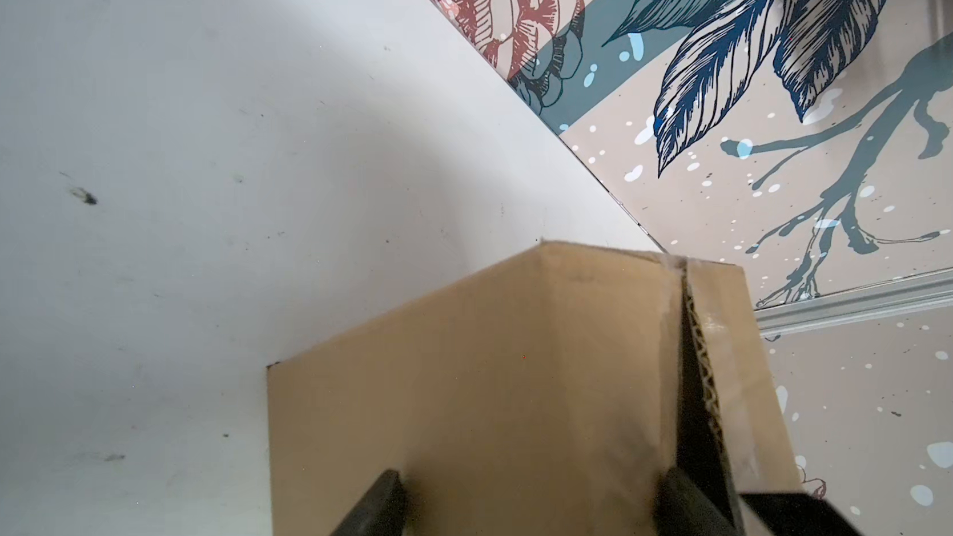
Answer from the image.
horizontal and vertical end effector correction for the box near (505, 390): 0.4 cm left, then 3.5 cm up
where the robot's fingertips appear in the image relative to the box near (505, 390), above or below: below
